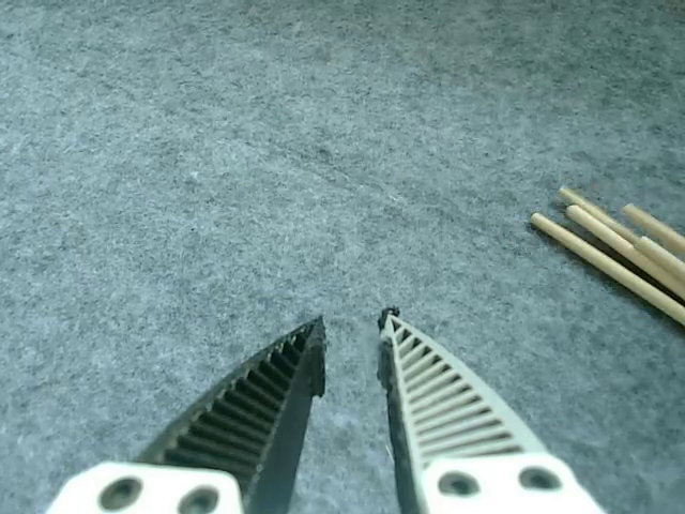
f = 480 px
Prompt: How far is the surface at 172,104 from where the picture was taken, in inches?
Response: 9.5 inches

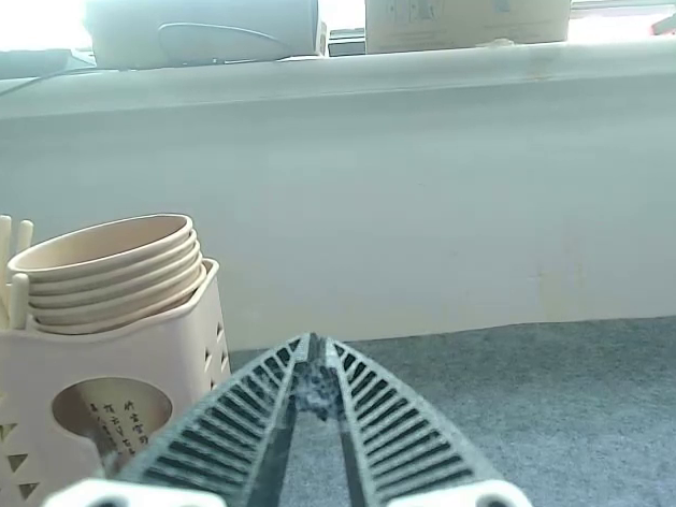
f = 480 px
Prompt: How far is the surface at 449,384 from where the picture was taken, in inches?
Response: 16.0 inches

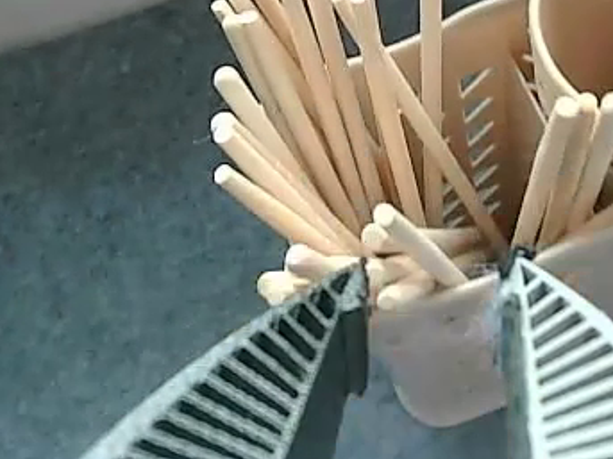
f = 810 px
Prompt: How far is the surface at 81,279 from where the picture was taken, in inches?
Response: 15.7 inches

